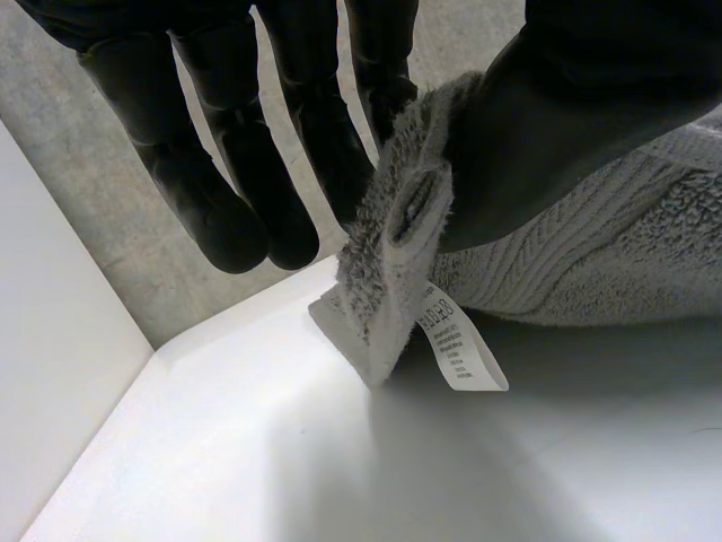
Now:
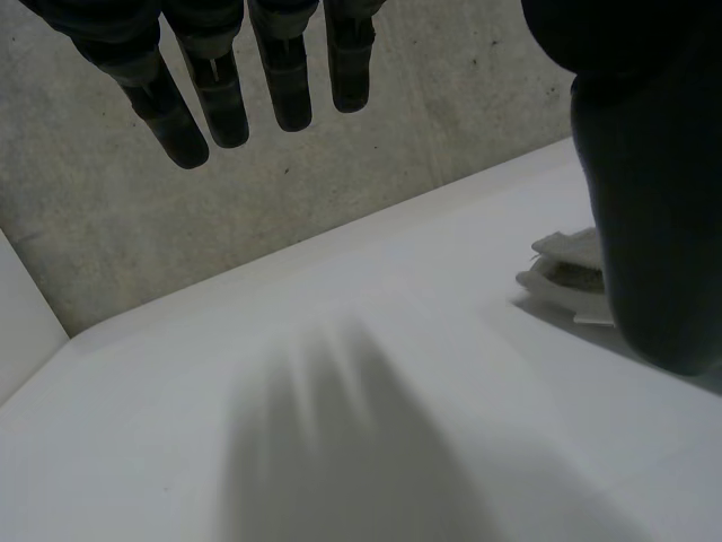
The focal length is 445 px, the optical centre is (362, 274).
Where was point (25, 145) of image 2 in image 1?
[107, 181]
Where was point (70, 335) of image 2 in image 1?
[155, 347]
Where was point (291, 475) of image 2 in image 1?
[411, 407]
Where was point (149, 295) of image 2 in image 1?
[219, 306]
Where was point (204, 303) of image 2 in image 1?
[276, 305]
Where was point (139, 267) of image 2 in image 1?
[209, 281]
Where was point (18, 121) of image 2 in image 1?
[100, 161]
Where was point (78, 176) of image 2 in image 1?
[152, 204]
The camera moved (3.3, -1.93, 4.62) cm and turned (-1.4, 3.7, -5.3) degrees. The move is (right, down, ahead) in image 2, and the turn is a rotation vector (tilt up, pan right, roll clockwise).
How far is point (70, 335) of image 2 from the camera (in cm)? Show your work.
In image 1: (155, 347)
Lens distortion: small
Corrected for the turn = (155, 347) rotated by (1.4, -3.7, 5.3) degrees = (114, 317)
Shift in x = 114 − 70 = 44 px
Pixels from centre = 114 − 362 = -248 px
Depth = (focal length × move right − pixels from centre × move ahead) / shift = (445 × 3.3 − (-248) × 4.62) / 44 = (1468.5 − (-1145.76)) / 44 = 2614.26 / 44 = 59.4 cm
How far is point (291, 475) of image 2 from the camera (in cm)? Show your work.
In image 1: (411, 407)
Lens distortion: small
Corrected for the turn = (411, 407) rotated by (1.4, -3.7, 5.3) degrees = (370, 397)
Shift in x = 370 − 291 = 79 px
Pixels from centre = 370 − 362 = 8 px
Depth = (focal length × move right − pixels from centre × move ahead) / shift = (445 × 3.3 − 8 × 4.62) / 79 = (1468.5 − 36.96) / 79 = 1431.54 / 79 = 18.1 cm
